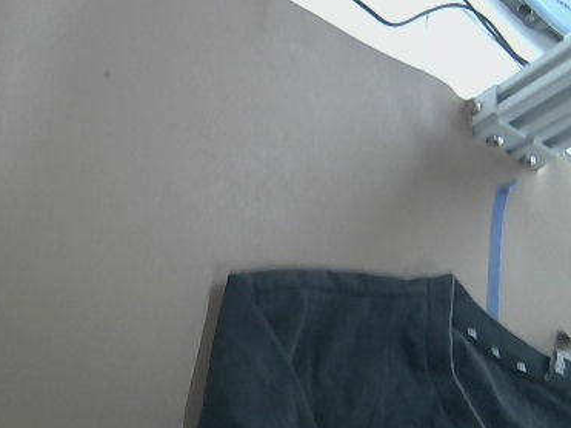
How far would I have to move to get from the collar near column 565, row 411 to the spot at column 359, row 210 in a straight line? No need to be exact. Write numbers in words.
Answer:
nineteen centimetres
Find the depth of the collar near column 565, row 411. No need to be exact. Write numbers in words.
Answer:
forty-seven centimetres
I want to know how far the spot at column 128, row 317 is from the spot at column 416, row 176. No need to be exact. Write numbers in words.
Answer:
twenty-three centimetres
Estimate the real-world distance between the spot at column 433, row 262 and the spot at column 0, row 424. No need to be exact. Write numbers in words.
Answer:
twenty-eight centimetres
